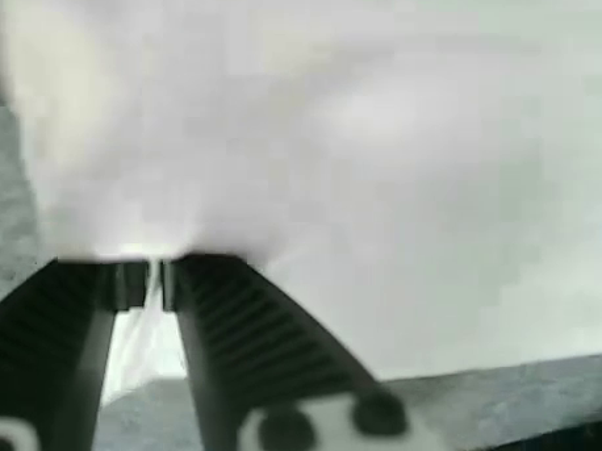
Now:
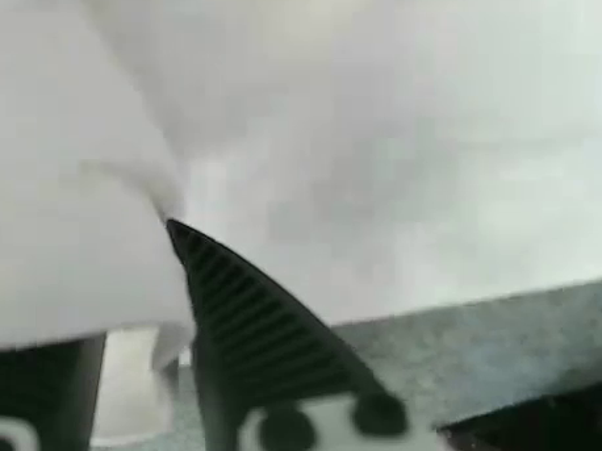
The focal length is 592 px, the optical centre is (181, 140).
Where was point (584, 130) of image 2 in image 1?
out of view
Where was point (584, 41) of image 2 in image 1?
out of view
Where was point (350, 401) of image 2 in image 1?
on the gripper
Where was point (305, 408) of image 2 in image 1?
on the gripper
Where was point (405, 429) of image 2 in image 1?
on the gripper
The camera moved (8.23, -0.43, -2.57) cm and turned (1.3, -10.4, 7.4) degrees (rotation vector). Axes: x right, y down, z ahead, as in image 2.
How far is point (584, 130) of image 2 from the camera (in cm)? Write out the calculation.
In image 1: out of view, so can't triangulate
Estimated depth ~ 15.2 cm
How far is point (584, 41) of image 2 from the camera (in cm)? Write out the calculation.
In image 1: out of view, so can't triangulate
Estimated depth ~ 13.4 cm
